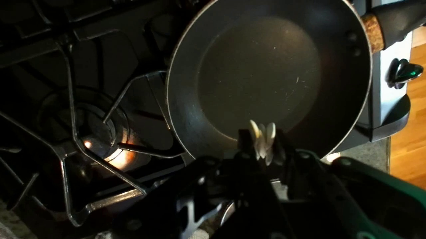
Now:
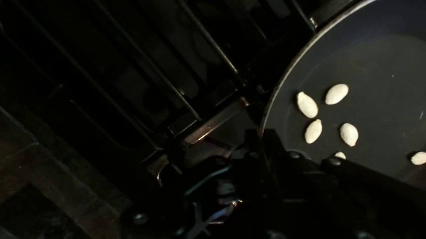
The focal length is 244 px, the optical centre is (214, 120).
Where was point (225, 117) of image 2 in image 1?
[35, 52]
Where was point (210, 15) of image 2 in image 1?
out of view
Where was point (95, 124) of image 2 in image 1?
out of view
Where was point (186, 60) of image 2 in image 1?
out of view
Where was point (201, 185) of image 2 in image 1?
on the gripper
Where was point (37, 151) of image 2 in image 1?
out of view
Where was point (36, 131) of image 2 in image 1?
out of view
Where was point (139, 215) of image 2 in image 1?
on the gripper
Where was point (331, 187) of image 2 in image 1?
on the gripper
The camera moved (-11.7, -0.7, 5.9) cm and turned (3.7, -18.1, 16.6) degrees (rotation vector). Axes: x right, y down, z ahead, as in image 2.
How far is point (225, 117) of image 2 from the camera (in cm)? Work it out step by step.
In image 1: (35, 52)
Lens distortion: small
With the camera's turn undone = (35, 52) rotated by (-3.7, 18.1, -16.6) degrees = (127, 113)
Parallax in x = 127 - 225 = -98 px
Pixels from centre = 127 - 214 = -87 px
Depth = (focal length · move right - pixels from centre · move ahead) / parallax = (244 · (-11.7) - (-87) · 5.9) / (-98) = (-2854.8 - (-513.3)) / (-98) = -2341.5 / (-98) = 23.9 cm
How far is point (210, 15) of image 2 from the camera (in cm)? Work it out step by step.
In image 1: out of view, so can't triangulate
Estimated depth ≈ 21.8 cm
